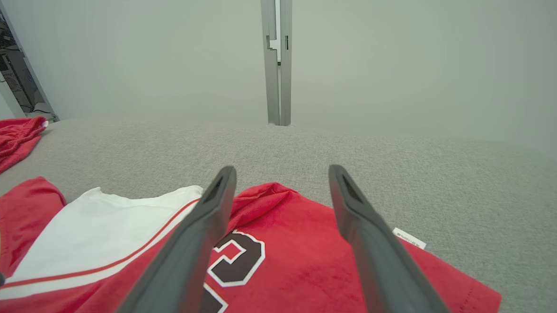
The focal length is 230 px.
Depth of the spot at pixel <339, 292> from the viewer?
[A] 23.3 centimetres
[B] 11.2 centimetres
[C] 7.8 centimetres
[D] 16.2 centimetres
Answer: D
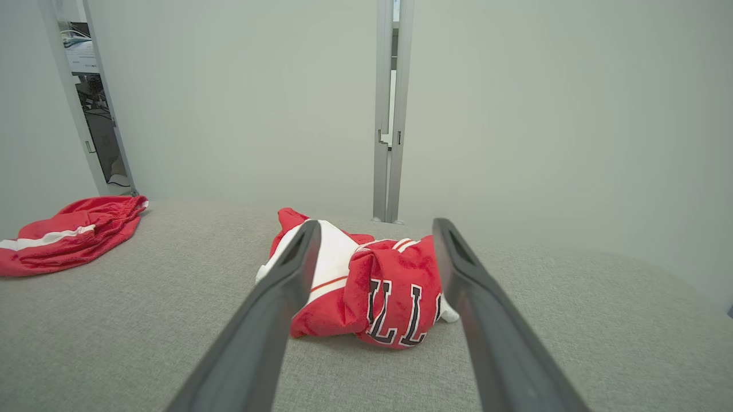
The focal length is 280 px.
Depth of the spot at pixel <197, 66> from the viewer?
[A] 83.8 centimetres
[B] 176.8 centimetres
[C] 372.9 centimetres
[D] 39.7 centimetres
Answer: A
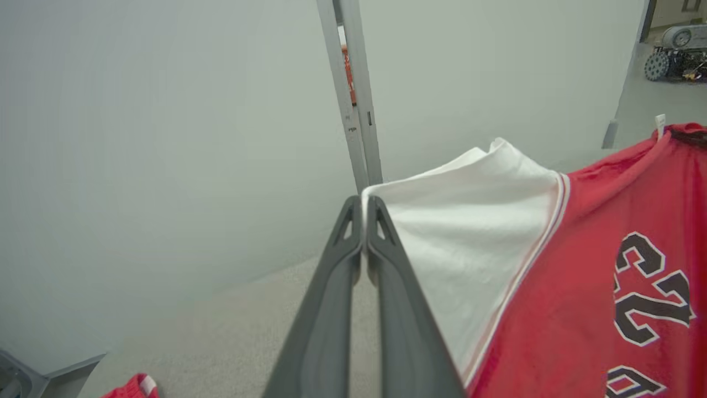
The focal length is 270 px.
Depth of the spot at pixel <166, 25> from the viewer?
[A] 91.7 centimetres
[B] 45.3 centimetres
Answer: B
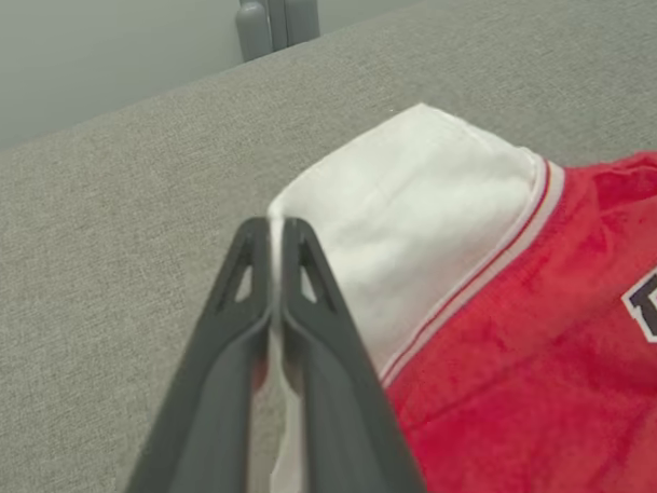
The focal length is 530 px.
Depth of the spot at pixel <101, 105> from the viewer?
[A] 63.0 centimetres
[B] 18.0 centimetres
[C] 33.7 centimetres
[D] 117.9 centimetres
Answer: A
